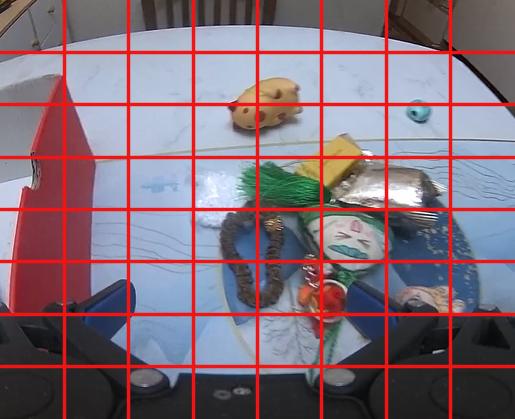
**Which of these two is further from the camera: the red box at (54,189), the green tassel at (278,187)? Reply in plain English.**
Between the red box at (54,189) and the green tassel at (278,187), the object deeper in the scene is the green tassel.

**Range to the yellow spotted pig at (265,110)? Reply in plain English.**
From where the picture was taken, the yellow spotted pig at (265,110) is about 311 millimetres away.

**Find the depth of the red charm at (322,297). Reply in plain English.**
From the lens, the red charm at (322,297) is about 215 millimetres away.

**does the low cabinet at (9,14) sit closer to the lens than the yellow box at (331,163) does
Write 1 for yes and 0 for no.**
0

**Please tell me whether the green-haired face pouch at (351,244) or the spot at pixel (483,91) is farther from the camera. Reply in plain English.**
Seen from the camera, of the green-haired face pouch at (351,244) and the spot at pixel (483,91) the further one is the spot at pixel (483,91).

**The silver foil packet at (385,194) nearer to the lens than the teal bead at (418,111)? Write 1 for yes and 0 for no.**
1

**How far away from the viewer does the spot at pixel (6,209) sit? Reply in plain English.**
The spot at pixel (6,209) sits 252 millimetres from the camera.

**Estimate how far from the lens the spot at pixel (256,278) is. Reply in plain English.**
The distance from the camera to the spot at pixel (256,278) is 245 millimetres.

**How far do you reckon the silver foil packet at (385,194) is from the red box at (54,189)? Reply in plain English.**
The segment joining the silver foil packet at (385,194) and the red box at (54,189) has a length of 252 millimetres.

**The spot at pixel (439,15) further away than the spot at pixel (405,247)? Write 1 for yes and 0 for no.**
1

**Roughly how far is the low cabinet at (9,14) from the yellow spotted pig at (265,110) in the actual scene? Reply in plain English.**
Between the low cabinet at (9,14) and the yellow spotted pig at (265,110), the distance is 766 millimetres.

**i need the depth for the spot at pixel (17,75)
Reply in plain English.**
In this image, the depth of the spot at pixel (17,75) is roughly 391 millimetres.

